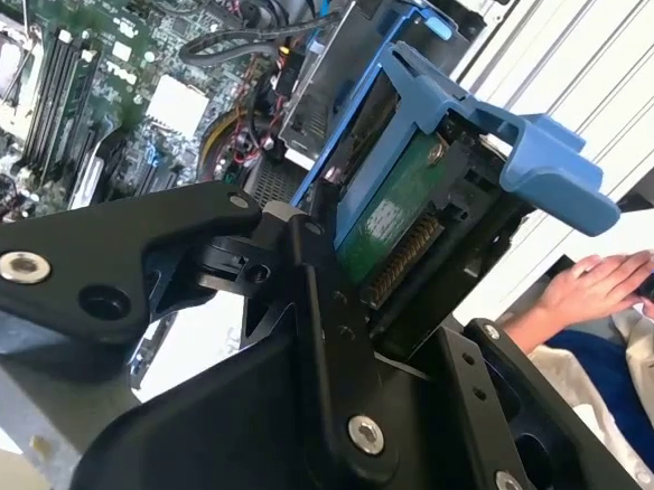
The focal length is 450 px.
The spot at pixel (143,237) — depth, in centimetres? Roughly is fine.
8 cm

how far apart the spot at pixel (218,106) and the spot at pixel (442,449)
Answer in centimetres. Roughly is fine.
39 cm

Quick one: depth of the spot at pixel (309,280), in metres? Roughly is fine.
0.09 m

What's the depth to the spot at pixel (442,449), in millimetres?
82 mm

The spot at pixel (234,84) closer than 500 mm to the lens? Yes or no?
Yes

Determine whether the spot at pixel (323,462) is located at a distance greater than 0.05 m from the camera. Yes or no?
Yes

